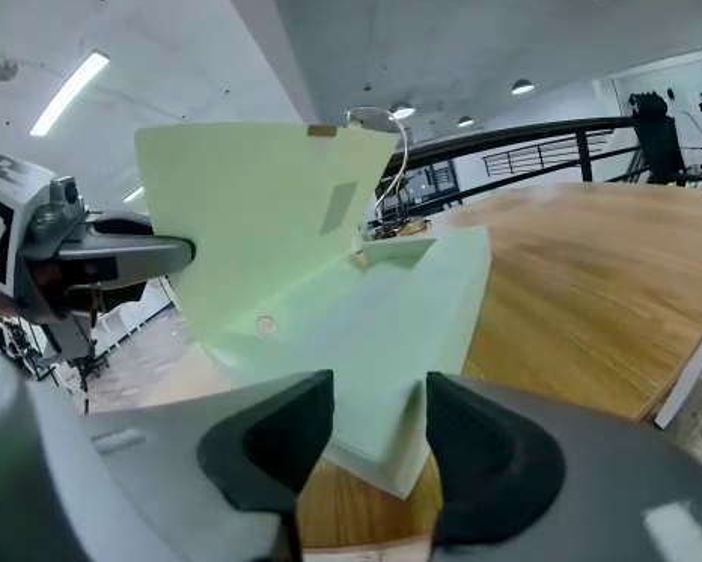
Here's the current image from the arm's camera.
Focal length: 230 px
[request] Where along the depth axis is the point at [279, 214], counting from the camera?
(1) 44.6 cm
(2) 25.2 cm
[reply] (2) 25.2 cm
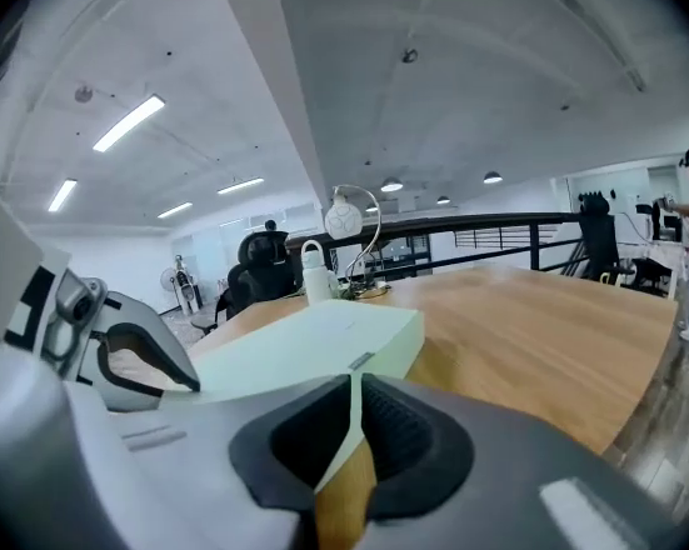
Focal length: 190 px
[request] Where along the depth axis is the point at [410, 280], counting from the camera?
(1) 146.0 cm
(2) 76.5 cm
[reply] (2) 76.5 cm
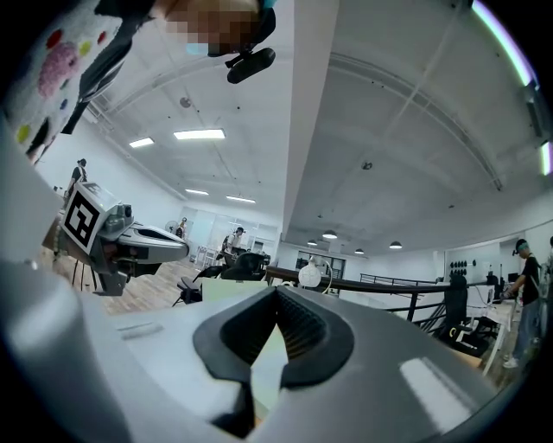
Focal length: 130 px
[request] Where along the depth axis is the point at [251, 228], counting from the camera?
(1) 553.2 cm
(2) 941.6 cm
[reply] (1) 553.2 cm
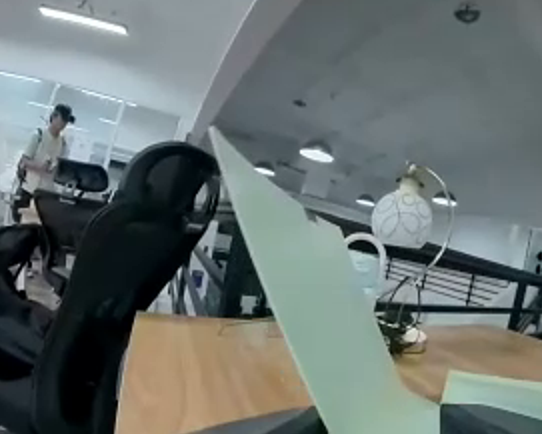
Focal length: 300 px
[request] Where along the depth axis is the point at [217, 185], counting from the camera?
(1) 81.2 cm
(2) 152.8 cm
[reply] (1) 81.2 cm
